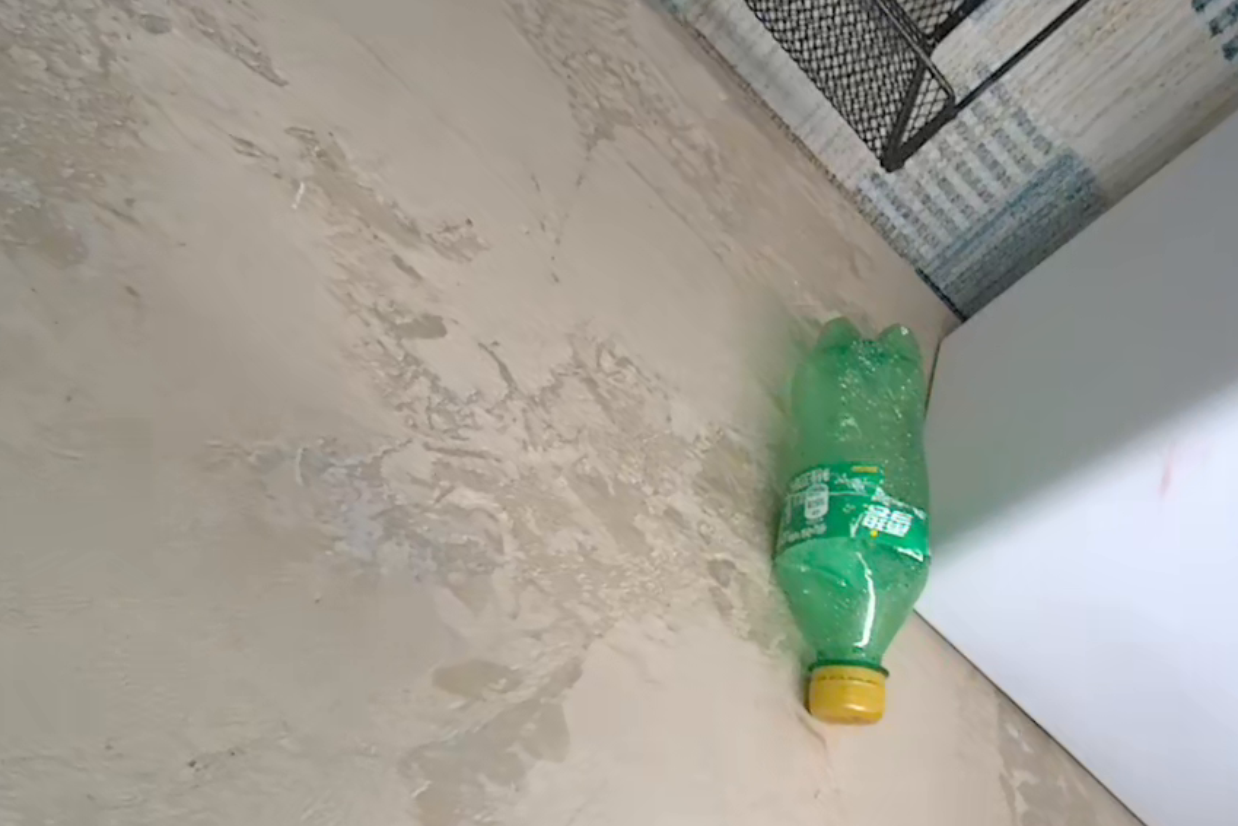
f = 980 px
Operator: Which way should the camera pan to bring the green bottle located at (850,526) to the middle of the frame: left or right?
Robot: right
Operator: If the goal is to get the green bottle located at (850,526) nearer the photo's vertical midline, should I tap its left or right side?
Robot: right
